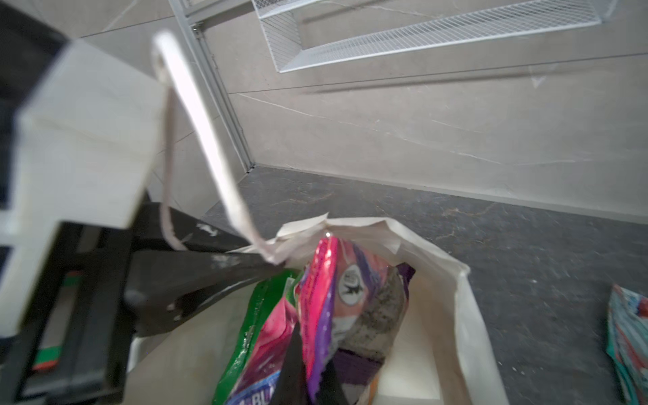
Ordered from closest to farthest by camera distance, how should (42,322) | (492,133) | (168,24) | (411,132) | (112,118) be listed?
1. (112,118)
2. (42,322)
3. (492,133)
4. (411,132)
5. (168,24)

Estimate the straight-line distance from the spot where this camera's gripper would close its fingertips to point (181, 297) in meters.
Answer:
0.079

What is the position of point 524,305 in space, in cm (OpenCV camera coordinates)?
(29.9, 13.4, 31.5)

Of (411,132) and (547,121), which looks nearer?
(547,121)

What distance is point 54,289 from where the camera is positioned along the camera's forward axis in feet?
0.275

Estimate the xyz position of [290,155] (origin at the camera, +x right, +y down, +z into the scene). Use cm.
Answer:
(-6.6, -14.4, 74.1)

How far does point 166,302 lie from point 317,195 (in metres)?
0.510

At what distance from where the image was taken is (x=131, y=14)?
524 mm

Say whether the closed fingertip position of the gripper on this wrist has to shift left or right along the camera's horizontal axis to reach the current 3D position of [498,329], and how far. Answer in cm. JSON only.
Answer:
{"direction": "right", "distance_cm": 25.4}

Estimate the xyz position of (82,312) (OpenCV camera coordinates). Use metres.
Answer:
(-0.083, 0.038, 0.083)

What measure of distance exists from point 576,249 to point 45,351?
0.574 m

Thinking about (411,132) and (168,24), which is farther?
(168,24)

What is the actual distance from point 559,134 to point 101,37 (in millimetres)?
900

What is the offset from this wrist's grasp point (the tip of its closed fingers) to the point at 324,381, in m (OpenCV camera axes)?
(0.005, -0.005, -0.032)

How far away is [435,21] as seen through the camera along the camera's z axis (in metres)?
0.366

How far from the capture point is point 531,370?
0.878 feet

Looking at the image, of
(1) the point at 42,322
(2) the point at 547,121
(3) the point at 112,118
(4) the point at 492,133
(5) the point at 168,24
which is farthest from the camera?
(5) the point at 168,24

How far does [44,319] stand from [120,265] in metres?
0.025

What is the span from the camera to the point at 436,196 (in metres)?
0.498

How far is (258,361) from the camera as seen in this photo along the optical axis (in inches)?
3.98

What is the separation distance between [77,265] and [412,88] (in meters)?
0.518

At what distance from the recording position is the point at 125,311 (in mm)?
94

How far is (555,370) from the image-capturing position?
0.263m

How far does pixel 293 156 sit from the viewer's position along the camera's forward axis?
2.423 ft

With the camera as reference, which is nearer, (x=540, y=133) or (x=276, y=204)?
(x=540, y=133)

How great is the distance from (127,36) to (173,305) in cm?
67.8

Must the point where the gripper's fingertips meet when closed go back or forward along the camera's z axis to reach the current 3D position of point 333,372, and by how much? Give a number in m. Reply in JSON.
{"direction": "back", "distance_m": 0.029}
